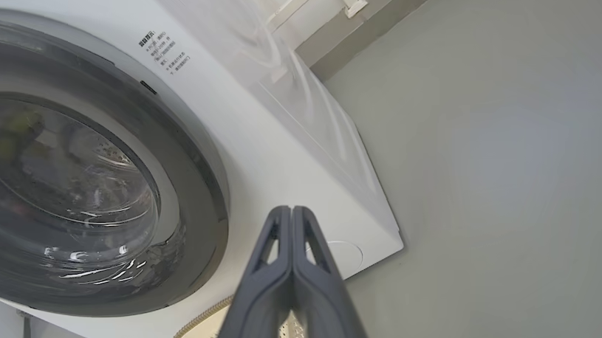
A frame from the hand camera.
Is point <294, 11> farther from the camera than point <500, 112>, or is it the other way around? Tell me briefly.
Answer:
Looks like point <294, 11>.
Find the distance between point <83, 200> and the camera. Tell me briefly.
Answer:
49.2 cm.
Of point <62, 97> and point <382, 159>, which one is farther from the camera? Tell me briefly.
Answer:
point <382, 159>
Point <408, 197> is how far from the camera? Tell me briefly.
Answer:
About 63.8 cm.
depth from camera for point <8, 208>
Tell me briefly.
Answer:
I'd estimate 50.4 cm.
